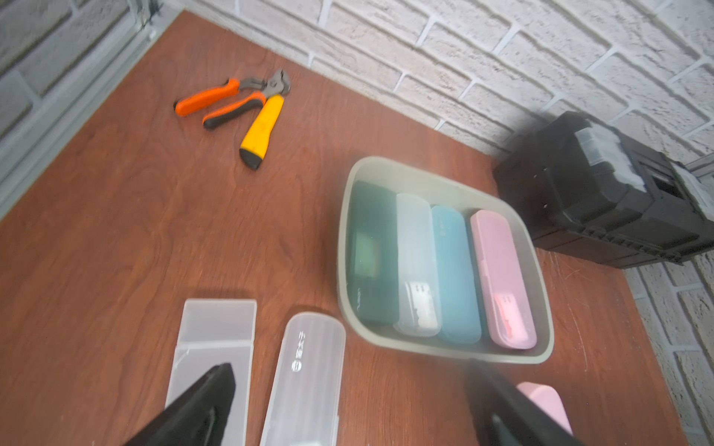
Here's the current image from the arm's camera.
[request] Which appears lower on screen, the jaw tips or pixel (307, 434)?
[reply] pixel (307, 434)
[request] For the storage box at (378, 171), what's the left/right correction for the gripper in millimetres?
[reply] right by 41 mm
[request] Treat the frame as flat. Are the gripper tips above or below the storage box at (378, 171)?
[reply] below
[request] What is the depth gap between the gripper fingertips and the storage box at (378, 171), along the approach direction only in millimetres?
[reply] about 335 mm
